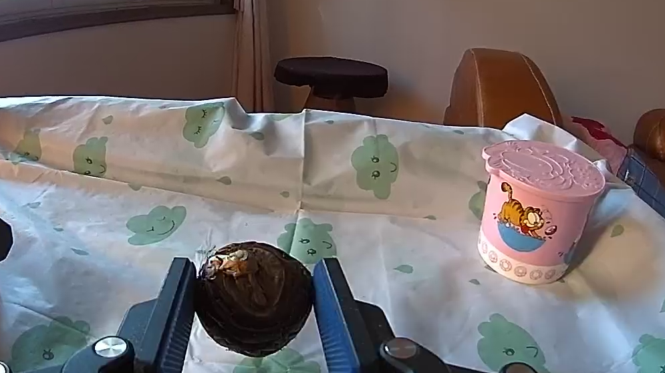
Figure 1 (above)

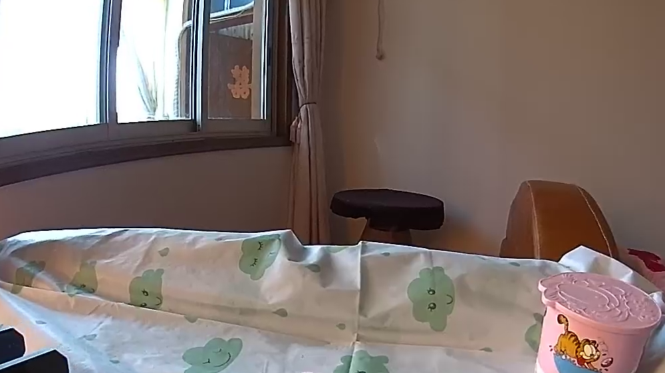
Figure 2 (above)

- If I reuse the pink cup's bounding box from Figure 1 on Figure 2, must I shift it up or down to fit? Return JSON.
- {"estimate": "down"}
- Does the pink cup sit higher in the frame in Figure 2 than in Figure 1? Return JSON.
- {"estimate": "no"}
